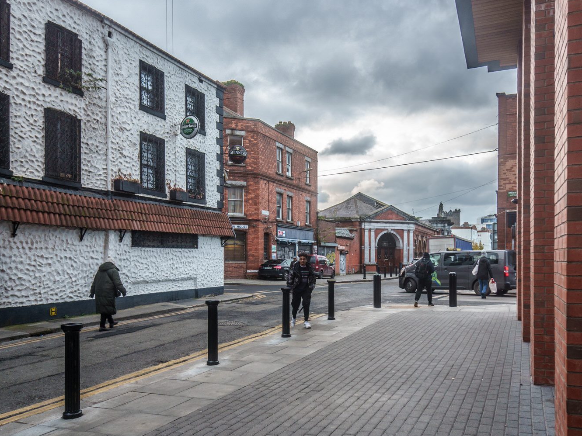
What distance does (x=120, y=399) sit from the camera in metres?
5.63

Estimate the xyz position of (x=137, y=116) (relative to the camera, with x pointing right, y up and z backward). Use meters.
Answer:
(-4.87, 3.23, -15.94)

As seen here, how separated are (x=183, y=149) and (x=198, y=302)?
18.3ft

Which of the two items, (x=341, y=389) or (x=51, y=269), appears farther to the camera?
(x=51, y=269)

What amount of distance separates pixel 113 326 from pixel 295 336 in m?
4.74

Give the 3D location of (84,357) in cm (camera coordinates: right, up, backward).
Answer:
(-337, -227, -817)

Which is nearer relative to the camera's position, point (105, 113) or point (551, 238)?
point (551, 238)

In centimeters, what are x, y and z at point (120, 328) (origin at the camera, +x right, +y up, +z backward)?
(-389, -253, -1138)

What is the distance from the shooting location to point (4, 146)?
456 inches

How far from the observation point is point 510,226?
94.5 ft

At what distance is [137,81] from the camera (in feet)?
52.8

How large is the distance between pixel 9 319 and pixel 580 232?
12.3 m

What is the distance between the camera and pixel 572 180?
250 centimetres

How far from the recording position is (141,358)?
314 inches

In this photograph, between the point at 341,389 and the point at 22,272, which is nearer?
the point at 341,389

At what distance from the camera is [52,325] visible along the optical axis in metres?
11.8

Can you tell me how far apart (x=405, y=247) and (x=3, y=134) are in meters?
45.1

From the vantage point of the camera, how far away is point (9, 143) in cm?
1173

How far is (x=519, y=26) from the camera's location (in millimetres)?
9007

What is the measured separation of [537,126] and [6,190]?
36.1 ft

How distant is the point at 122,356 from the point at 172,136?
1072cm

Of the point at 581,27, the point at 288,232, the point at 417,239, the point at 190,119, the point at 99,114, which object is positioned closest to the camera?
the point at 581,27

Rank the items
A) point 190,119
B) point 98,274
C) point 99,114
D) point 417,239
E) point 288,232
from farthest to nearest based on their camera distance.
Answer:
1. point 417,239
2. point 288,232
3. point 190,119
4. point 99,114
5. point 98,274
